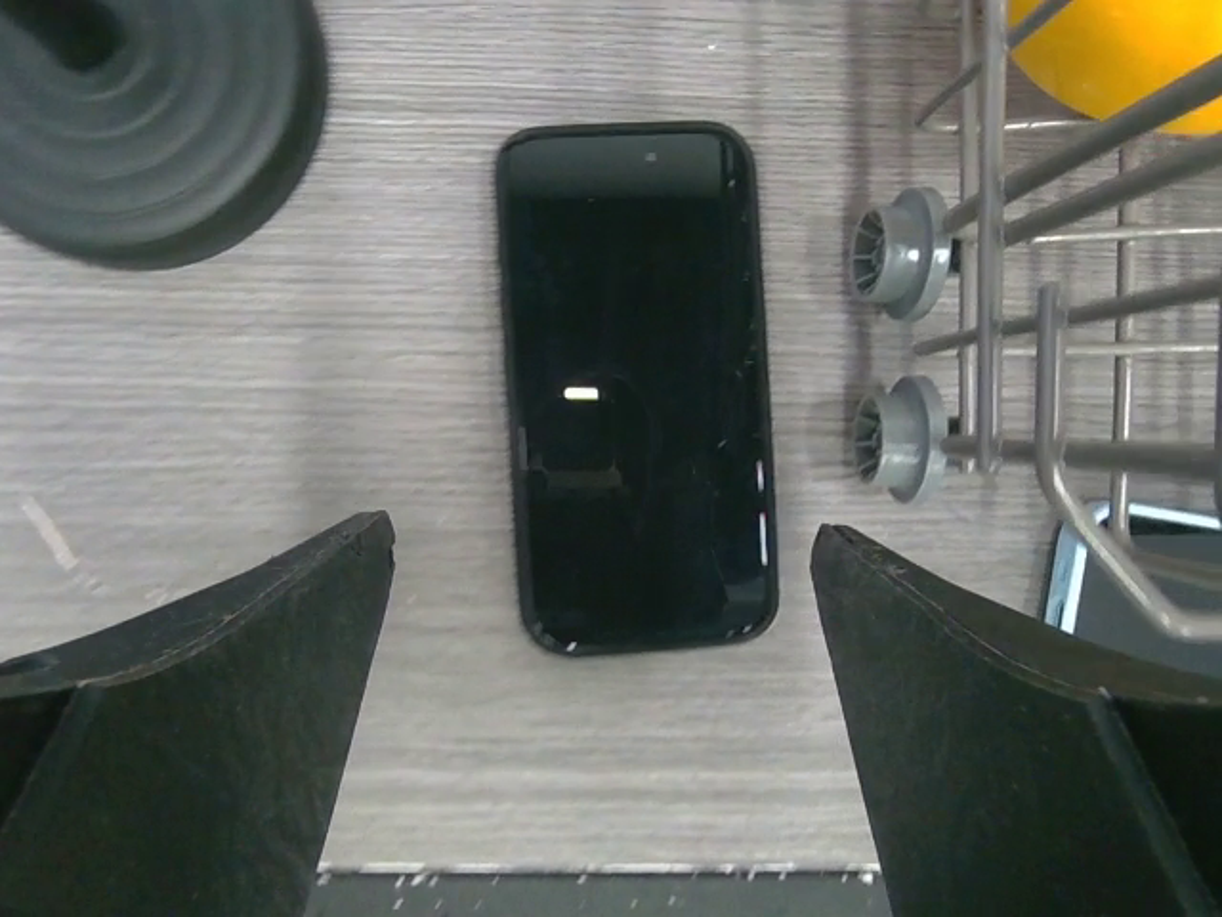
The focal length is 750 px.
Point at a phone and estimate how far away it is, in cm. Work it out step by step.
Location: (631, 220)
Opposite edges: (623, 125), (652, 648)
Size in pixels = sqrt((652 - 623)^2 + (648 - 125)^2) = 524 px
Real size ≈ 15.2 cm
Depth = focal length * real size / size in pixels = 750 * 15.2 / 524 = 21.8 cm
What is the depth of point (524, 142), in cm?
21.5
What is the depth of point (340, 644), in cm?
12.5
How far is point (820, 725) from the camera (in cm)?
22.9
